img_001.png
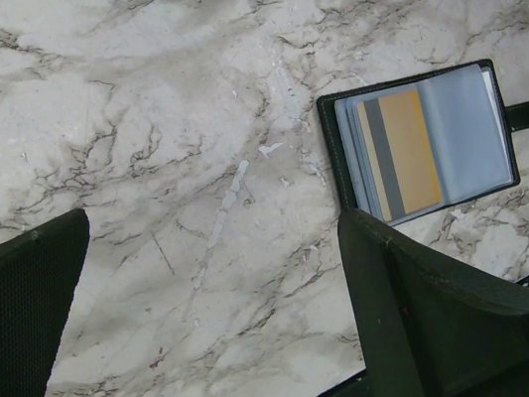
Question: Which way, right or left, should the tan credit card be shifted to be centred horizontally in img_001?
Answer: left

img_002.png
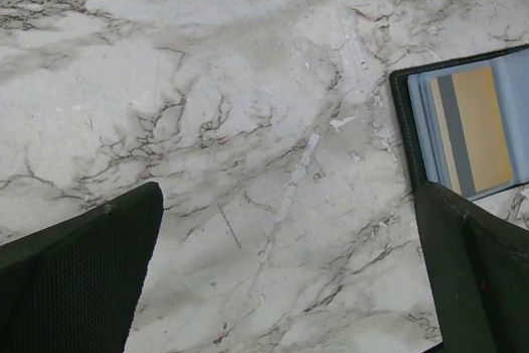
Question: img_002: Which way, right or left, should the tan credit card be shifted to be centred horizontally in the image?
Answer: left

